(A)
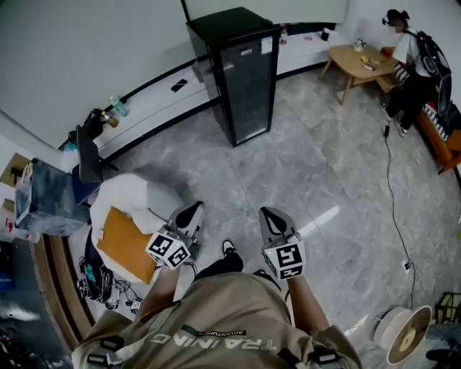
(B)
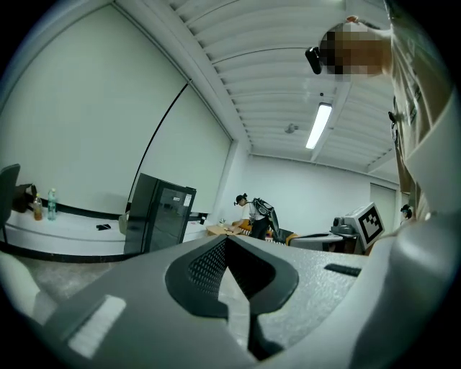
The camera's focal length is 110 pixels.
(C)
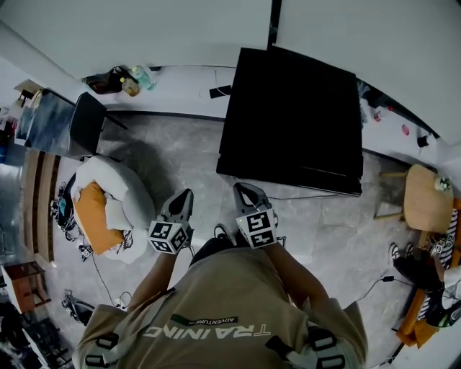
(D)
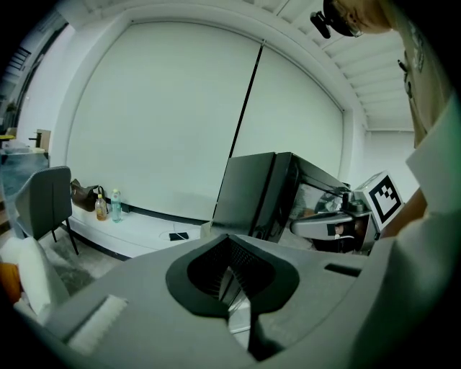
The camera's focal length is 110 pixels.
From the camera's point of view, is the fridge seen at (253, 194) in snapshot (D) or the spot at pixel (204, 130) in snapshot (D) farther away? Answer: the spot at pixel (204, 130) in snapshot (D)
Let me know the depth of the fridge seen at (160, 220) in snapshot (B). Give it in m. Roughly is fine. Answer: 0.7m
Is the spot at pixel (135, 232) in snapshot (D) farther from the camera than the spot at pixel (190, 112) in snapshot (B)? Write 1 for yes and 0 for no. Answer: 0
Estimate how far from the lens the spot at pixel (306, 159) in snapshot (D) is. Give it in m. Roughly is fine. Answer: 1.1m
